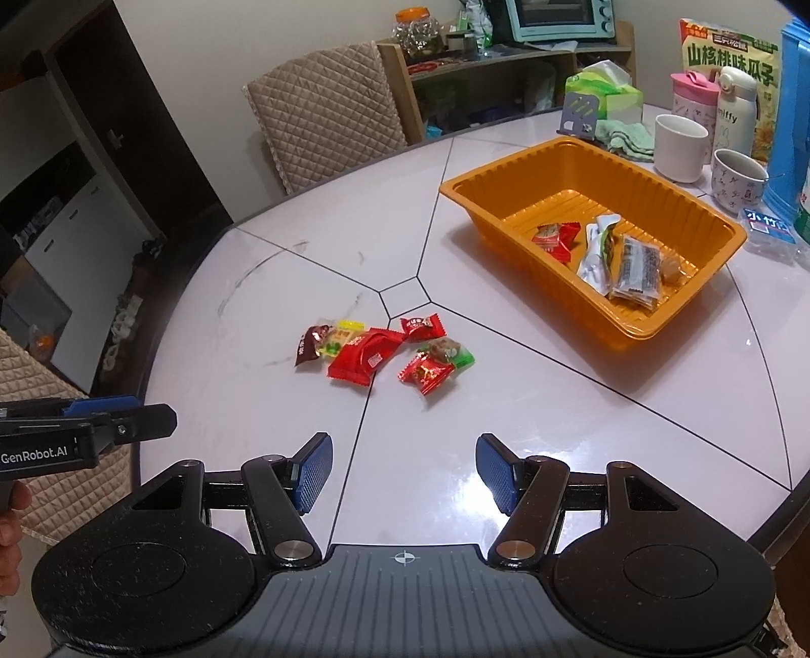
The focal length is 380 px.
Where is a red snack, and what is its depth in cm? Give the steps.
Position in the image: (367, 350)
Endpoints: (345, 380), (384, 329)
Span in pixels = √((384 − 345)² + (380 − 329)²) = 64 px
Physical span ≈ 5.8 cm
Depth = focal length × physical span ÷ span in pixels = 380 × 5.8 ÷ 64 = 34.4 cm
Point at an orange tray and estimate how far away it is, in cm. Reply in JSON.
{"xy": [563, 179], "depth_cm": 43.2}
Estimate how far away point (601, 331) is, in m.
0.294
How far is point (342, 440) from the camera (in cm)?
31.5
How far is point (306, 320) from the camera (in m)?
0.416
